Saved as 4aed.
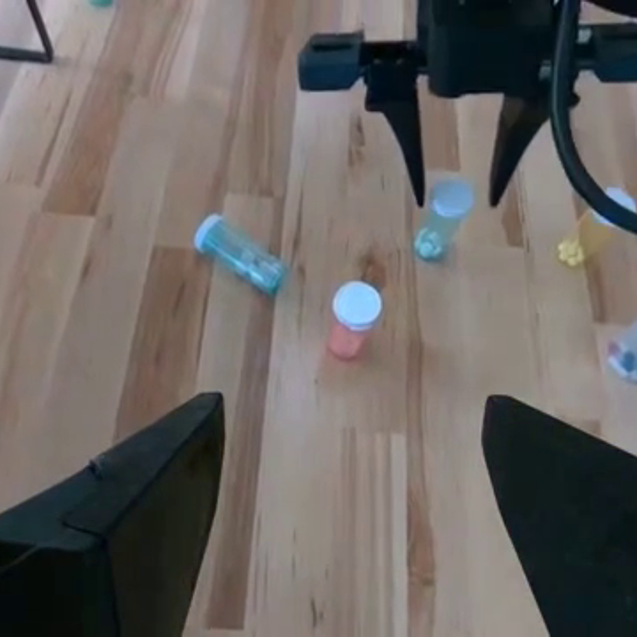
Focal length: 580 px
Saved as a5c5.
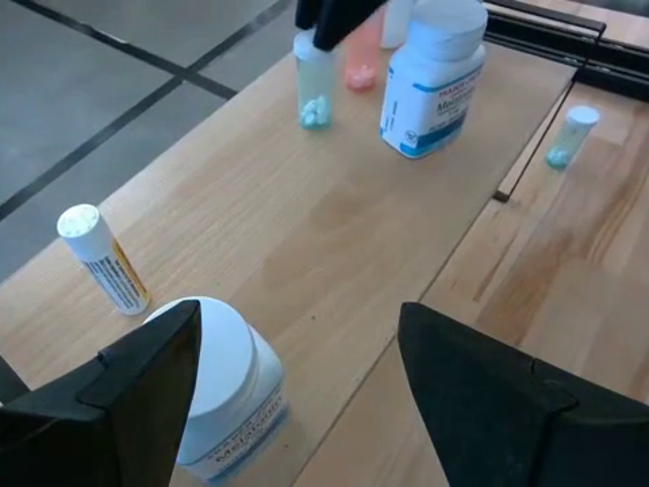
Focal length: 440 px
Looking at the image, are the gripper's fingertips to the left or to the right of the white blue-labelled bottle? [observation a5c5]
Right

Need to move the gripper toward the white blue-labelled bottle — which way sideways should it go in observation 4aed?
Right

